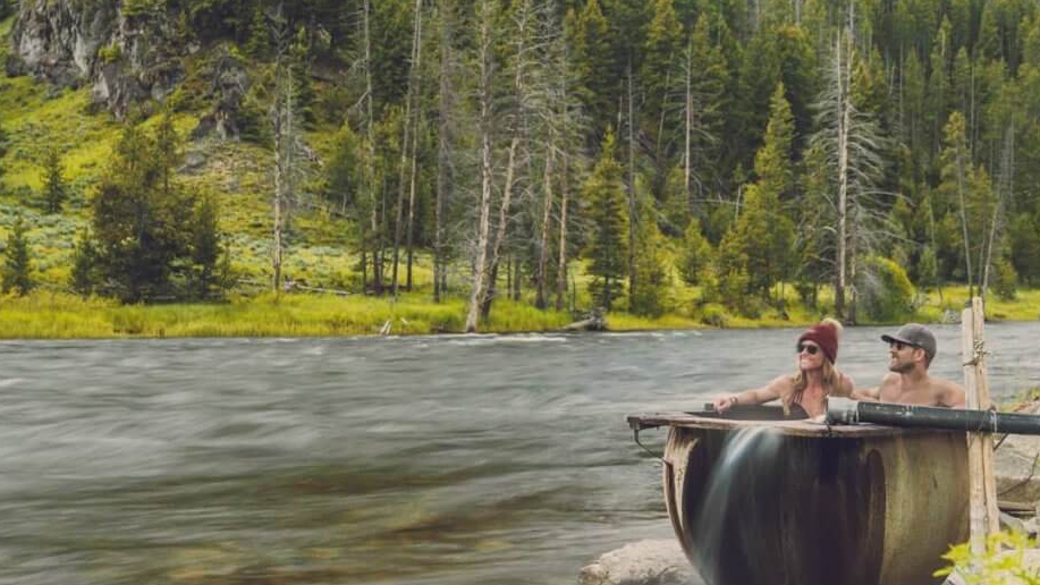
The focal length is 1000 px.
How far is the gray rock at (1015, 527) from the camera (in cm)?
850.0
